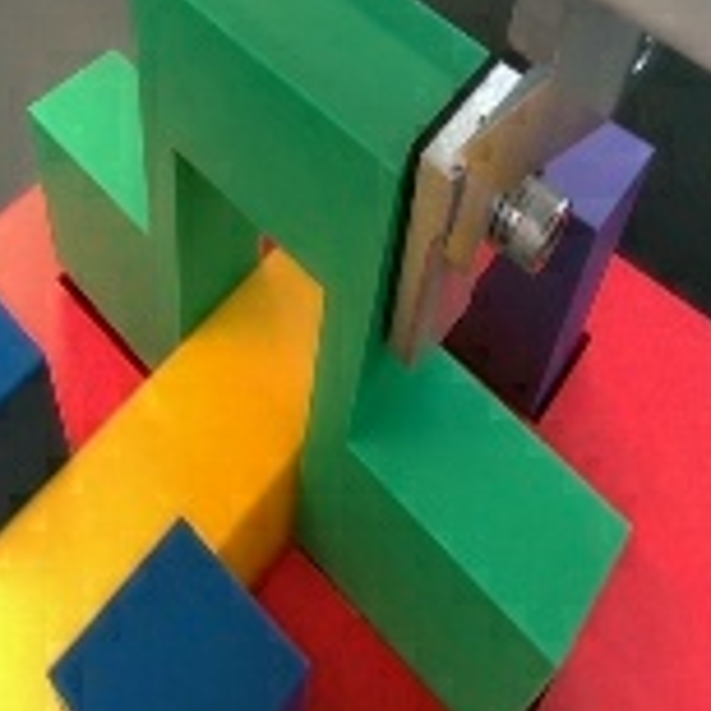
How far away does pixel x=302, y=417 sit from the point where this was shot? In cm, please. 17.0 cm
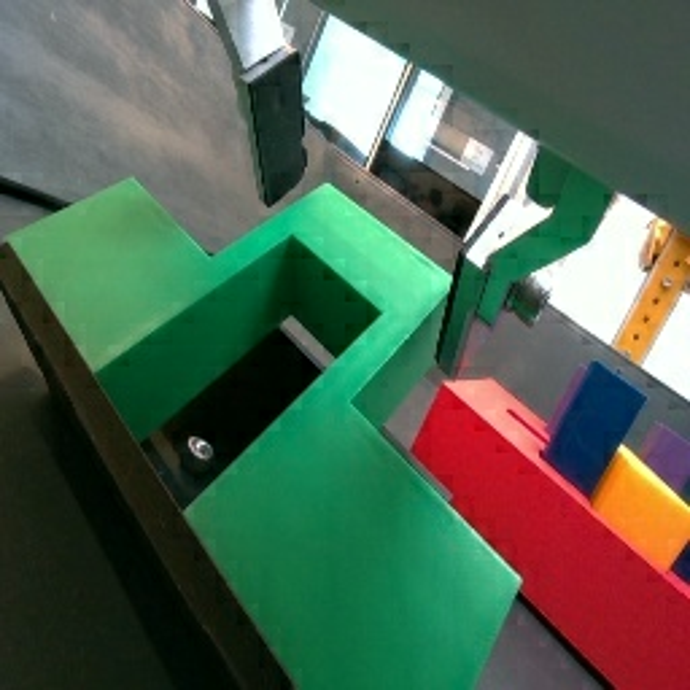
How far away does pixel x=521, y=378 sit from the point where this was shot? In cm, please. 52.0 cm
